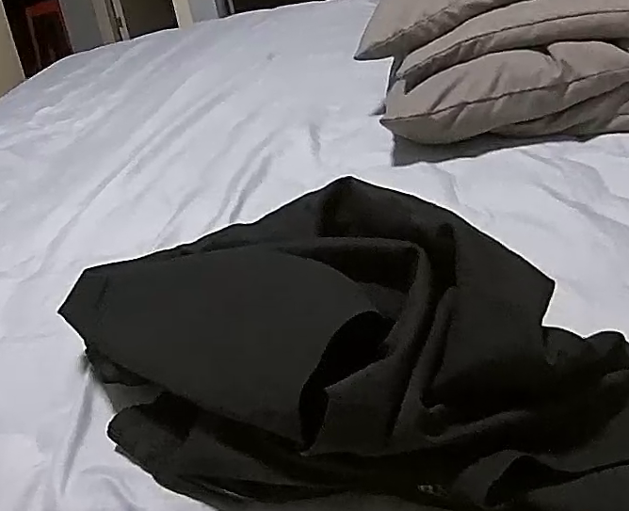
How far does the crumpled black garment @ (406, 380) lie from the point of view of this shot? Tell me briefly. It's roughly 0.281 m from the lens.
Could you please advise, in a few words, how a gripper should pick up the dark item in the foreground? Pinch a raised fold and lift gently.
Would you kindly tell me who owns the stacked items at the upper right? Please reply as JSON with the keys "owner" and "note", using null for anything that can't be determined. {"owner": null, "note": "The photo can't show who owns them."}
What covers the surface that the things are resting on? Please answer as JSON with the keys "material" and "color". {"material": "fabric", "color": "white"}
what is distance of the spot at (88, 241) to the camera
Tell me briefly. Somewhere near 0.647 m.
